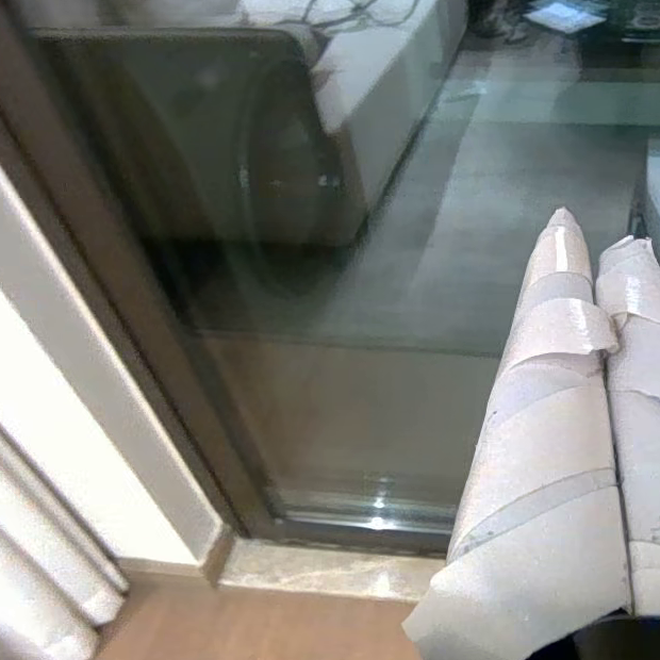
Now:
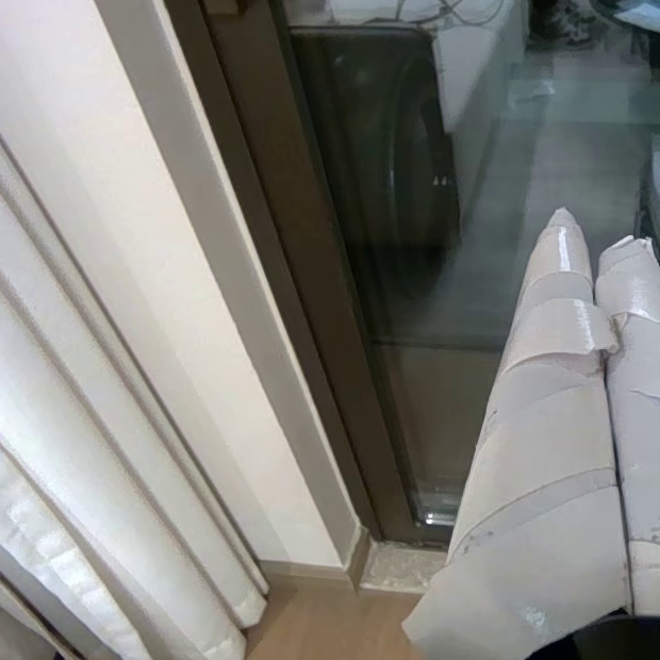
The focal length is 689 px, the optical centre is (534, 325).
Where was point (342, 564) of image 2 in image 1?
[196, 561]
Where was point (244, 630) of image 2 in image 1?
[96, 627]
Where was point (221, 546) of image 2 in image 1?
[63, 536]
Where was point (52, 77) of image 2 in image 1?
out of view
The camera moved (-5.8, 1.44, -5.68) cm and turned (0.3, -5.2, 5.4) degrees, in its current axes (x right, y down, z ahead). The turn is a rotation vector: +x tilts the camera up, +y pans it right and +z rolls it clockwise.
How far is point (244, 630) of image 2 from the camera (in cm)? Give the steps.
Same point in image 1: (96, 627)
Lens distortion: too large to triangulate
Estimated depth ≈ 126.4 cm
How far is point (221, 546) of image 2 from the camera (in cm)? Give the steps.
Same point in image 1: (63, 536)
Lens distortion: too large to triangulate
Estimated depth ≈ 108.4 cm
